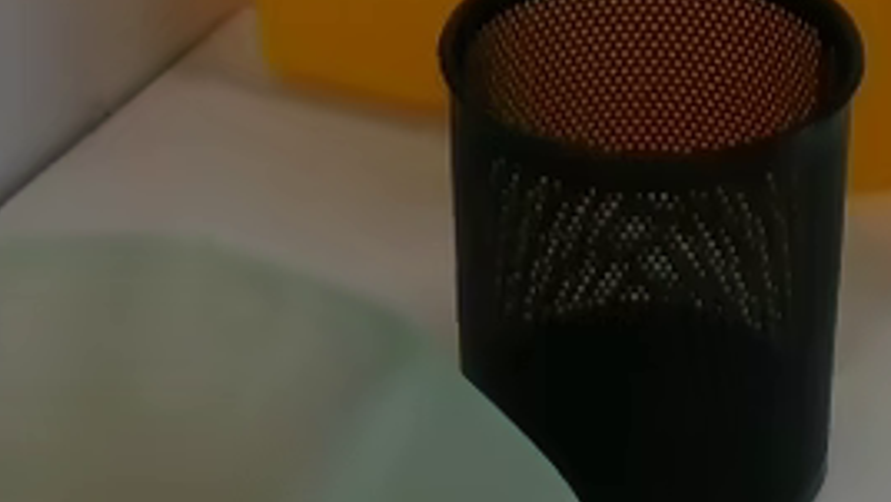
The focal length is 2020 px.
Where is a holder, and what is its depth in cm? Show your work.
Position in the image: (649, 247)
Edge pixels: (457, 260), (839, 260)
Size in pixels = 839 - 457 = 382 px
Physical size ≈ 7.5 cm
Depth = focal length · physical size / size in pixels = 2020 · 7.5 / 382 = 39.7 cm
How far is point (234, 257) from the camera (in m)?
0.41
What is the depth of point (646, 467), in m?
0.40
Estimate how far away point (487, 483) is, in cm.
37.0
